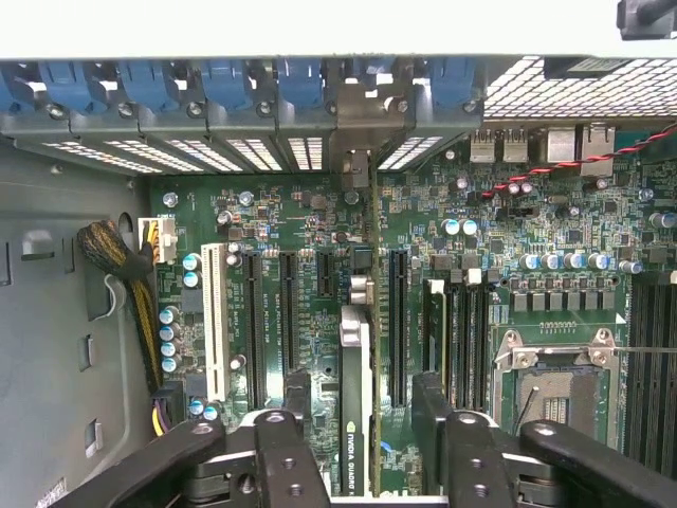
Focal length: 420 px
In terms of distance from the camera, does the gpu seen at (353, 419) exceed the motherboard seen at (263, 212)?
no
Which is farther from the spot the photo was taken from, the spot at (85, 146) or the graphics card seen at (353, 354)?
The graphics card seen at (353, 354).
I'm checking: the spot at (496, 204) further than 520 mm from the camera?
no
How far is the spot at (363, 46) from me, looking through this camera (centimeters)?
It's about 8.3 cm away.
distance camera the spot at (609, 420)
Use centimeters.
25.0 cm.
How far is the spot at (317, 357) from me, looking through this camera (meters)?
Its depth is about 0.241 m.
